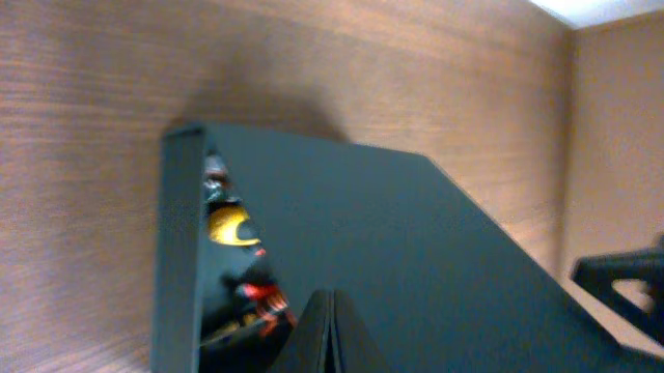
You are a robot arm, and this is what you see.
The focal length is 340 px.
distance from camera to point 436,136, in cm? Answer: 44.8 cm
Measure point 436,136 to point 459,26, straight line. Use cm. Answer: 16.0 cm
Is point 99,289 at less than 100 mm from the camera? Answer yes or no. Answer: no
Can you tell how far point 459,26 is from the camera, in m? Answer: 0.462 m
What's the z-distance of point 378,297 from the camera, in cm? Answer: 14.4 cm
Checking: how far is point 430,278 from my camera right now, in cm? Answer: 17.0 cm
